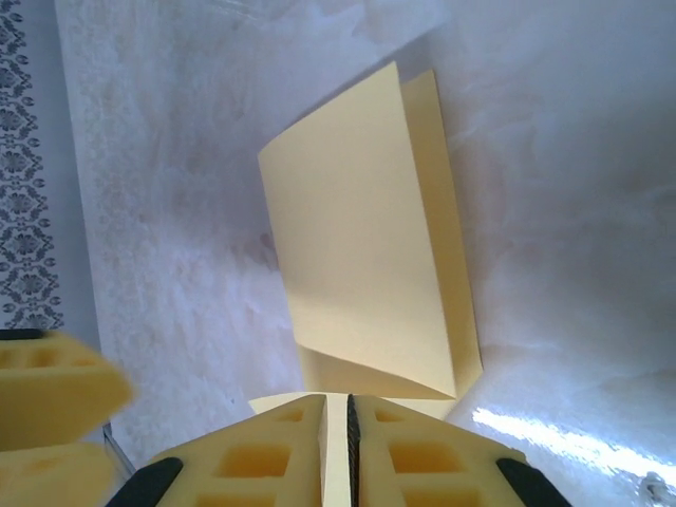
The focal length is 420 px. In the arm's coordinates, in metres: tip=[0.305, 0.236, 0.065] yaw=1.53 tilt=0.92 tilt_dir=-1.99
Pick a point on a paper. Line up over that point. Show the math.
Paper: at (370, 233)
Where the gripper would land: (461, 361)
Gap right in the picture ~ -0.032 m
Gap up in the picture ~ 0.037 m
Picture right, in the arm's axes = (cos(yaw), sin(yaw)) = (cos(1.53), sin(1.53)) = (0.041, 0.999)
Picture up, in the arm's axes = (-sin(yaw), cos(yaw)) = (-0.999, 0.041)
Move = gap right * picture right + gap up * picture up = -0.032 * (0.041, 0.999) + 0.037 * (-0.999, 0.041) = (-0.038, -0.030) m
New position = tip + move = (0.305, 0.236) + (-0.038, -0.030) = (0.267, 0.206) m
Length of the move = sqrt((-0.038)**2 + (-0.030)**2) = 0.048 m
Lined up already (within 0.02 m)? 0.048 >= 0.02, so no
